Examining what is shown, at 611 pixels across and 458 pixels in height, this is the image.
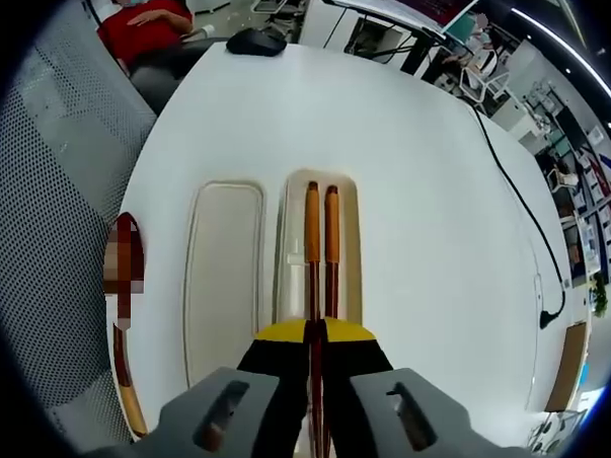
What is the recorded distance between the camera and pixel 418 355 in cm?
14.0

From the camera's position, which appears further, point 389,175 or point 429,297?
point 389,175

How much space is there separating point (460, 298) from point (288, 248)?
0.581 ft

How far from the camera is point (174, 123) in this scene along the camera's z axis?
176 millimetres

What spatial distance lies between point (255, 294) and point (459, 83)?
95.95 inches

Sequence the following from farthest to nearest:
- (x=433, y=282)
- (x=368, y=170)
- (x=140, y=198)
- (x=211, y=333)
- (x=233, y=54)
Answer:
(x=233, y=54)
(x=368, y=170)
(x=433, y=282)
(x=140, y=198)
(x=211, y=333)

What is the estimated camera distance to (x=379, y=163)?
20.3cm

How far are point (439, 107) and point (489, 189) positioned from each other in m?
0.181

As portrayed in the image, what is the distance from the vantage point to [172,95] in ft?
0.627

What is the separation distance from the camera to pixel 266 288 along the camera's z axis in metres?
0.141

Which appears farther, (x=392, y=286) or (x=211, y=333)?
(x=392, y=286)

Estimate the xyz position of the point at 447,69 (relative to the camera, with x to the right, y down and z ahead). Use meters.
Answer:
(1.356, -1.529, 1.275)

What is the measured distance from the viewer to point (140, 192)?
0.476 ft

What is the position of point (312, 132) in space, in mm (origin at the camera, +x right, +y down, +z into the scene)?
(7, -97, 201)

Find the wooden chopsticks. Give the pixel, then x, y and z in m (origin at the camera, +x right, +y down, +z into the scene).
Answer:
(313, 230), at (0.006, 0.001, 0.147)

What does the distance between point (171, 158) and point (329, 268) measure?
0.168 meters

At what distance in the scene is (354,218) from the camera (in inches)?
5.87

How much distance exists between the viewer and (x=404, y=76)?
0.320 meters
